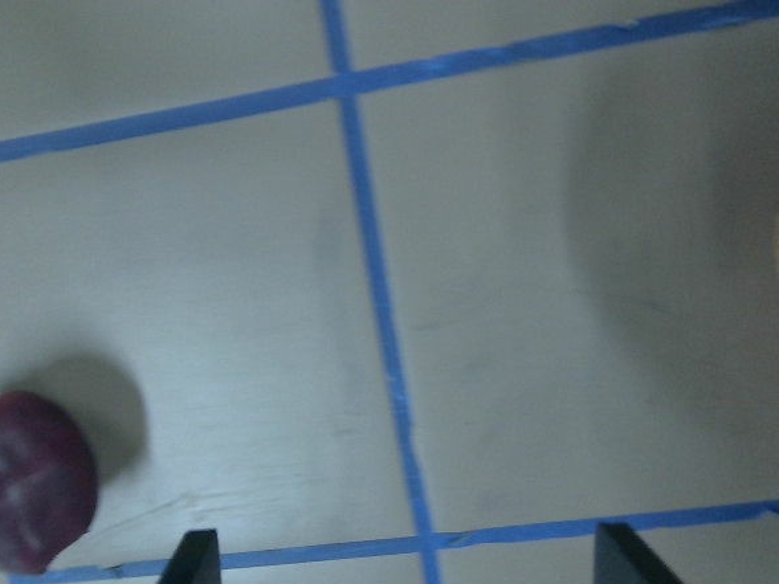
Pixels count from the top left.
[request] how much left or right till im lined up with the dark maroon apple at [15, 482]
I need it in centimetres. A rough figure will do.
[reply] Left: 18 centimetres.
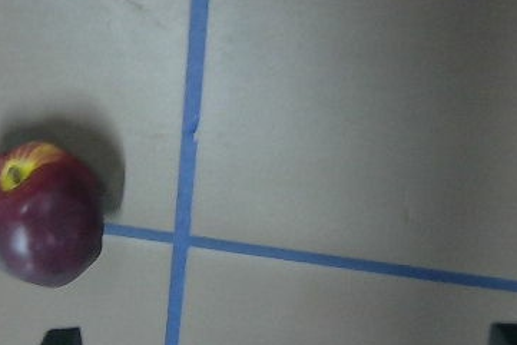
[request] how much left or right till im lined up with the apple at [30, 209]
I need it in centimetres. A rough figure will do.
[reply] Left: 12 centimetres.
